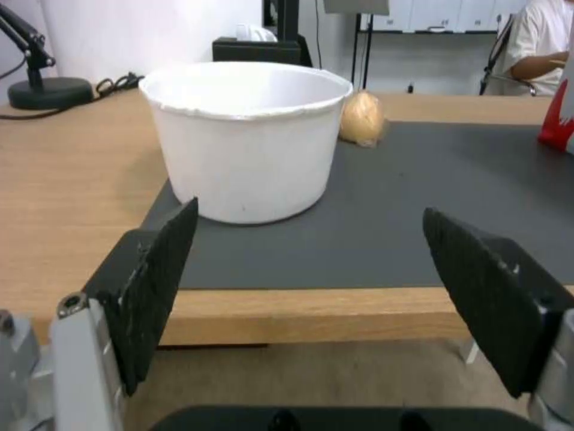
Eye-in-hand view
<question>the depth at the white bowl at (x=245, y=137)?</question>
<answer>236 millimeters</answer>
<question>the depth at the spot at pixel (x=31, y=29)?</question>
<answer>566 millimeters</answer>
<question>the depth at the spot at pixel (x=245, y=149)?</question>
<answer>242 millimeters</answer>
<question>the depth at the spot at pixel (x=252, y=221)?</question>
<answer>280 millimeters</answer>
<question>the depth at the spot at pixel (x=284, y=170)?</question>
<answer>261 millimeters</answer>
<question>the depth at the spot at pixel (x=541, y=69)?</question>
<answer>1689 millimeters</answer>
